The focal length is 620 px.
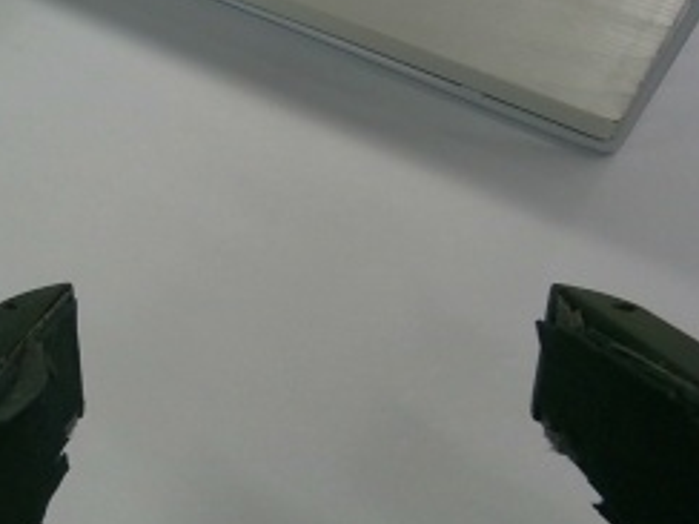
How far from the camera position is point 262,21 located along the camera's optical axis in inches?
11.62

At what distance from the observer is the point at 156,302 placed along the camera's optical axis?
0.668 feet

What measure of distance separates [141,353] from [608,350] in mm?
147

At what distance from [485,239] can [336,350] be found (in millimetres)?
70

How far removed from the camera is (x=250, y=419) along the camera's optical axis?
0.603ft

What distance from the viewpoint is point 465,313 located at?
0.213m

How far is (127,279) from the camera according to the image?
208mm

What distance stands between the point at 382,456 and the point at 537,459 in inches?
1.74

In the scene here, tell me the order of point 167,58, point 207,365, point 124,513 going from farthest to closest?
point 167,58, point 207,365, point 124,513

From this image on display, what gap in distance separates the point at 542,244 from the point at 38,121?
205 mm

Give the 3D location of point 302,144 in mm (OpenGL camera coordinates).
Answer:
(-20, 47, -251)

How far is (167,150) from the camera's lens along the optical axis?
24.4cm

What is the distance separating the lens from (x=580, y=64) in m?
0.269

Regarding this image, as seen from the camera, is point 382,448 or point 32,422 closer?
point 32,422

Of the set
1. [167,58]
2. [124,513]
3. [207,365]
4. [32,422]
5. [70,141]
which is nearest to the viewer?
[32,422]

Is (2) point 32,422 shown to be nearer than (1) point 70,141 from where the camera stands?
Yes

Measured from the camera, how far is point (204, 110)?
25.9 centimetres

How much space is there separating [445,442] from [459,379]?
0.021m

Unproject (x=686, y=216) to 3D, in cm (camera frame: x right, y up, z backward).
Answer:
(12.0, 1.6, -24.6)

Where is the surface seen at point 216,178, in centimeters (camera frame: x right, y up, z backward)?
(-5.2, 3.2, -23.7)

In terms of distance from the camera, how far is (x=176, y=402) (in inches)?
7.26

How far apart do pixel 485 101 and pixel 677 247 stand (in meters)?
0.090

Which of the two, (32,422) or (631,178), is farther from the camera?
(631,178)
